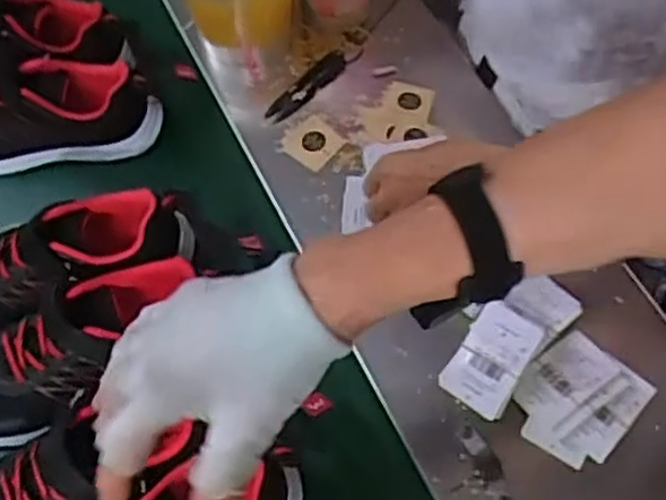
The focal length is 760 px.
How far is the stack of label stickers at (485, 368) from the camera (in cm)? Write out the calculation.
Endpoints: (521, 315), (464, 405)
True span: about 8.5 cm
Span in pixels = sqrt((521 - 464)^2 + (405 - 315)^2) = 107 px
Depth = focal length * true span / span in pixels = 760 * 8.5 / 107 = 60.4 cm
